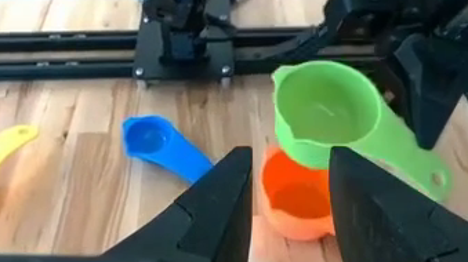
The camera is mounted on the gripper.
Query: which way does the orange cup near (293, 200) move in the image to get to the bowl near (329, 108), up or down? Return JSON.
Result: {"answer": "up"}
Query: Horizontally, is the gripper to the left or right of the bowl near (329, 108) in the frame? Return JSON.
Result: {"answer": "left"}
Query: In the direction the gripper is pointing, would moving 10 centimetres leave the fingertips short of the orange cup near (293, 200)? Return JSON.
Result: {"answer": true}
